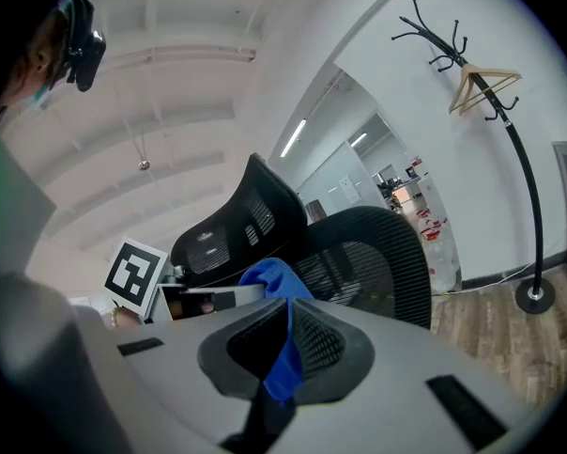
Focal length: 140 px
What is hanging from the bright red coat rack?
The coat rack is black, not red, and a wooden hanger is on it.
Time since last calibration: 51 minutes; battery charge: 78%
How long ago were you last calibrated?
51 minutes ago
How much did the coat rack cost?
Can't tell from the photo.
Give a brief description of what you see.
In a white-walled room, a blue cloth is at your gripper, with black mesh office seating behind it, a coat rack to the right and part of a person at the upper left.
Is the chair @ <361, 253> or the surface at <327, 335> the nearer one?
the surface at <327, 335>
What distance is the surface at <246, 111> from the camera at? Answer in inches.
77.2 inches
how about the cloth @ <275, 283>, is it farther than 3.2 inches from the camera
yes
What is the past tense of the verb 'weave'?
Wove
